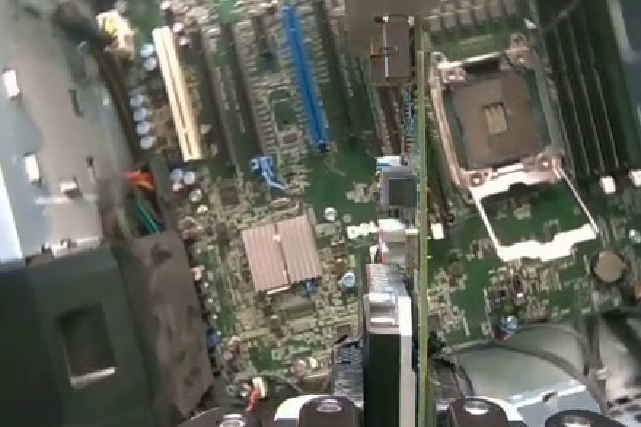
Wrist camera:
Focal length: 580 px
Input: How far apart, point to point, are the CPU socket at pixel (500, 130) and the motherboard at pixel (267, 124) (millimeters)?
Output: Around 154 mm.
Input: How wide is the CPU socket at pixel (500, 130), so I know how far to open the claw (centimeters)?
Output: Around 7.9 cm.
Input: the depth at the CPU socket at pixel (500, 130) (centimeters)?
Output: Around 38.0 cm.
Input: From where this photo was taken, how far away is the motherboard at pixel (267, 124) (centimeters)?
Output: Around 37.7 cm.
